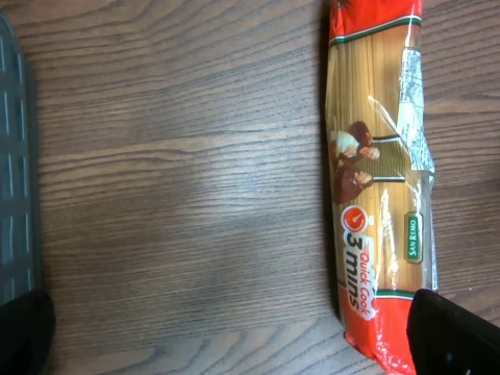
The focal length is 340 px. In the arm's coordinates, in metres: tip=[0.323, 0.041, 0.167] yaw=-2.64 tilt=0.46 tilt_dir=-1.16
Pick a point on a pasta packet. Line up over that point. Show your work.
Pasta packet: pixel (382, 166)
Going straight down, the gripper lands at: (213, 232)
Offset right in the picture ≈ 0.111 m
Offset up in the picture ≈ 0.051 m
Picture right, in the arm's axes = (cos(yaw), sin(yaw)) = (cos(-2.64), sin(-2.64)) = (-0.877, -0.481)
Picture up, in the arm's axes = (-sin(yaw), cos(yaw)) = (0.481, -0.877)
Move = offset right × picture right + offset up × picture up = 0.111 × (-0.877, -0.481) + 0.051 × (0.481, -0.877) = (-0.073, -0.098) m
Goal = tip + move = (0.323, 0.041) + (-0.073, -0.098) = (0.250, -0.057) m
Distance to move = √((-0.073)² + (-0.098)²) = 0.122 m
Already lined up (within 0.02 m)? 0.122 ≥ 0.02, so no
